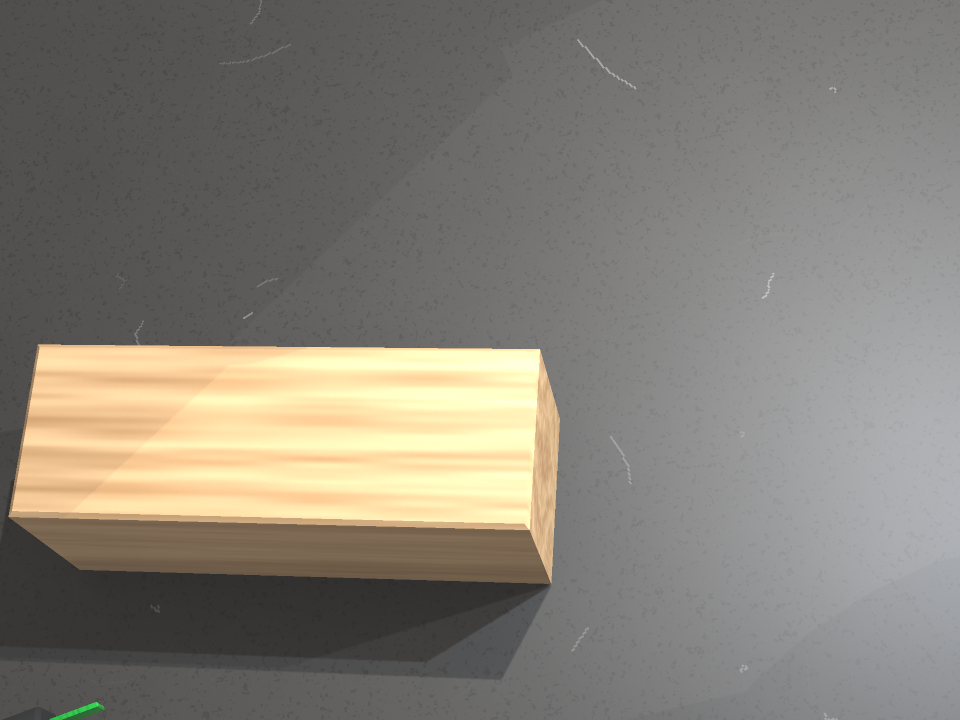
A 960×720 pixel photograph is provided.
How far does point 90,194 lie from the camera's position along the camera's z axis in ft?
2.06

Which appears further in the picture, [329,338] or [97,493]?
[329,338]

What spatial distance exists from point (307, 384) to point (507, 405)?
60mm

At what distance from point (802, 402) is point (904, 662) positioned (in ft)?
0.29

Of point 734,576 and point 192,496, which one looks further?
point 734,576

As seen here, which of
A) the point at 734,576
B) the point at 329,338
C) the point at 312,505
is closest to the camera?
the point at 312,505

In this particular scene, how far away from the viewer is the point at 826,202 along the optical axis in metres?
0.59

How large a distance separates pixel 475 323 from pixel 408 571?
91mm

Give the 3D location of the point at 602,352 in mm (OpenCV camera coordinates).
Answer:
(40, -2, 577)

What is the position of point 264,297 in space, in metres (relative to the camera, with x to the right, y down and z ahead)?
(-0.074, -0.021, 0.602)

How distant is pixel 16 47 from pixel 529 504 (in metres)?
0.29

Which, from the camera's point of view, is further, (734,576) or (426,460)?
(734,576)

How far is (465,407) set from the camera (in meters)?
0.51

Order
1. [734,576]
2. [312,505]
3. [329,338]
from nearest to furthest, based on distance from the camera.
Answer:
[312,505] < [734,576] < [329,338]

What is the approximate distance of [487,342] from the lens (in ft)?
1.92

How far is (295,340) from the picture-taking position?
1.949 feet

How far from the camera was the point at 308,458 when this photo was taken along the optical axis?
1.670 feet

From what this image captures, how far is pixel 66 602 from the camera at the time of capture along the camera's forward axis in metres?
0.57

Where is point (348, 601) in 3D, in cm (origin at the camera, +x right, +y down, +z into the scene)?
(-4.2, 7.7, 55.7)

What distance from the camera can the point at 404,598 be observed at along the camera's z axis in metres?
0.56

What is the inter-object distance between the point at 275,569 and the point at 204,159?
159mm

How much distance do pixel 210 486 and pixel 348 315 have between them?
105 millimetres

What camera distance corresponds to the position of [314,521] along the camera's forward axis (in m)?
0.50
